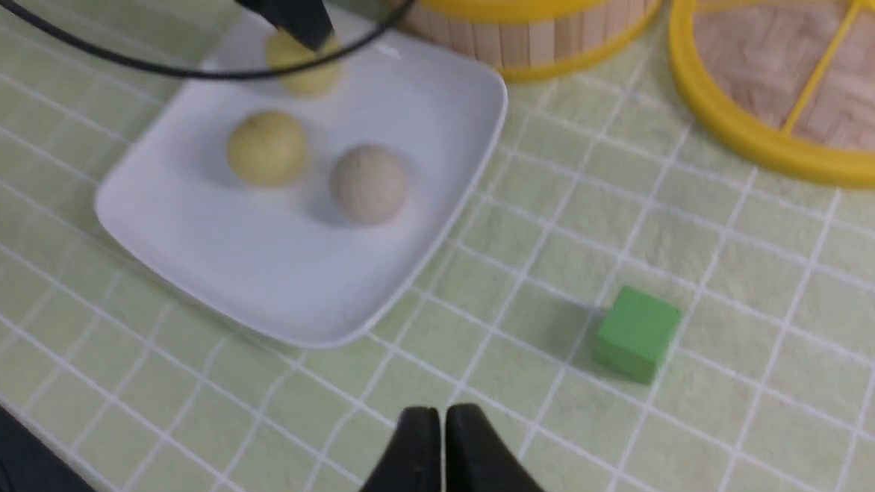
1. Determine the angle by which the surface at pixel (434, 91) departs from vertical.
66°
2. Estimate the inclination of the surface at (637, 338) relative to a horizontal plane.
0°
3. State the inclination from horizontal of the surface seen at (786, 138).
13°
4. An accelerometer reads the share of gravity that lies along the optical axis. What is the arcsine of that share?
60°
